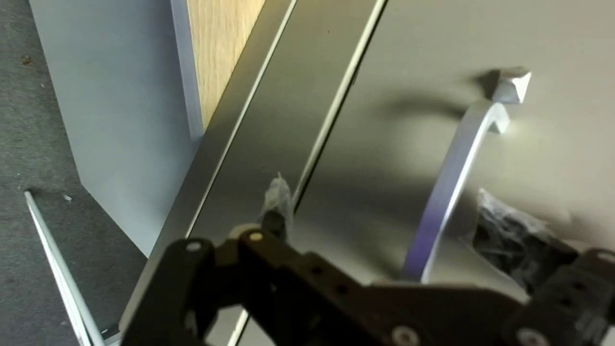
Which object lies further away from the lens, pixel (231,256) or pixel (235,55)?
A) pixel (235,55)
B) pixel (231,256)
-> A
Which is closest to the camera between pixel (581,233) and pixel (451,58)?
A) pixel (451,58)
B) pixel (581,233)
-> B
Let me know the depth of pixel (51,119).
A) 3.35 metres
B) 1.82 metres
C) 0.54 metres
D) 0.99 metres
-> D
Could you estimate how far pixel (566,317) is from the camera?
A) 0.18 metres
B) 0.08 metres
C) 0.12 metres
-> B
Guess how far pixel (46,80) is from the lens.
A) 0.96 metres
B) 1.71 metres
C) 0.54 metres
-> A
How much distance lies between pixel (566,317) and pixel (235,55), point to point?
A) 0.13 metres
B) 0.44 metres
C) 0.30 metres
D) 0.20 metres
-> C
